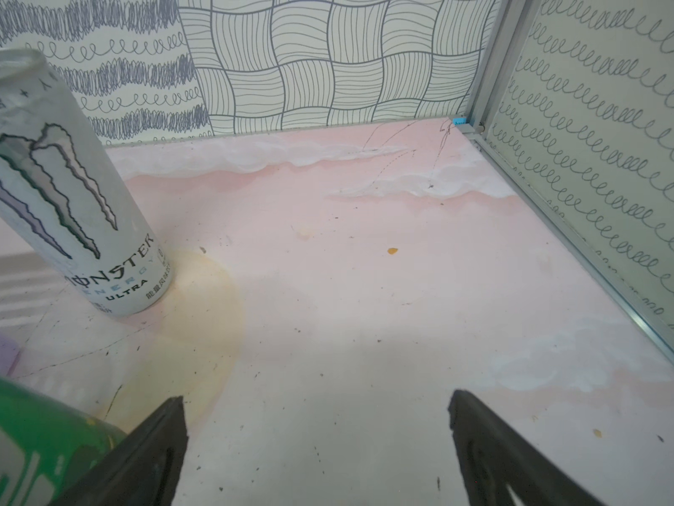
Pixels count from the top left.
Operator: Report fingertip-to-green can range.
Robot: roughly 0.092 m
